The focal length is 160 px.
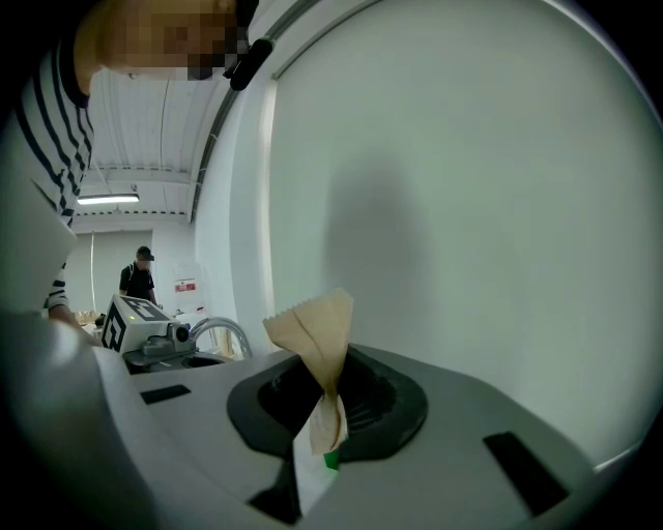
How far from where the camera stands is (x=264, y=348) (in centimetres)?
58.4

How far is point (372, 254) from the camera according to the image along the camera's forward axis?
0.326m

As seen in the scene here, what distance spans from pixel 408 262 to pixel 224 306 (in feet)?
2.544

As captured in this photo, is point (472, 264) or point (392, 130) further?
point (392, 130)

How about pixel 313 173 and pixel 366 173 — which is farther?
pixel 313 173

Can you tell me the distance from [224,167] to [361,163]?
78.9cm

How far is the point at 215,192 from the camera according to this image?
0.796 meters

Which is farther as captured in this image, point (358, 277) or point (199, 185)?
point (199, 185)

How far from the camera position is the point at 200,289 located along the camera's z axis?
3.657 feet

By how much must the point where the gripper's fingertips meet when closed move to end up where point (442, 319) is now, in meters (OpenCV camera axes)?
(0.203, 0.042, 0.131)

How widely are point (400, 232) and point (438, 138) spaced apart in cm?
20.7

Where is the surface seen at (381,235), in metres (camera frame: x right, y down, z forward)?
(0.101, -0.063, 0.311)

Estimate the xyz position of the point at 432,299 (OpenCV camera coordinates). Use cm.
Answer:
(17.9, 6.1, 25.0)

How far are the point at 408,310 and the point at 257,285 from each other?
552 mm

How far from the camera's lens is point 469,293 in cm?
20.9

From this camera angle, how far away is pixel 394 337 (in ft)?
0.973

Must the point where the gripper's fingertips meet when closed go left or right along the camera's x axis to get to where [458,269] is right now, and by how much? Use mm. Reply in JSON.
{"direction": "right", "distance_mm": 218}

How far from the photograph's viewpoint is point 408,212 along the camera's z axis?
10.73 inches

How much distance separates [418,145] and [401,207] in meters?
0.137

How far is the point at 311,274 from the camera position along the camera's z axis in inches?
17.86

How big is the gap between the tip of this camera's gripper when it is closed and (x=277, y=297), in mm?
534

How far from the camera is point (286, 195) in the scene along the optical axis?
21.05 inches

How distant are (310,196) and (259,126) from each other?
2.065 ft

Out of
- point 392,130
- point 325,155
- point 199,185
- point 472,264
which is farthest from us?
point 199,185

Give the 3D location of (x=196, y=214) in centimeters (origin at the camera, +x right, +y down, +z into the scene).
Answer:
(-278.6, -104.9, 252.5)

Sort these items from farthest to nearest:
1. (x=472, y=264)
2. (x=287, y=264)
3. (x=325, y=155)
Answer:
(x=287, y=264)
(x=325, y=155)
(x=472, y=264)

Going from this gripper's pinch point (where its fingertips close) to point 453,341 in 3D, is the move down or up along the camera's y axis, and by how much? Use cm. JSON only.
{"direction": "down", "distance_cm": 8.1}
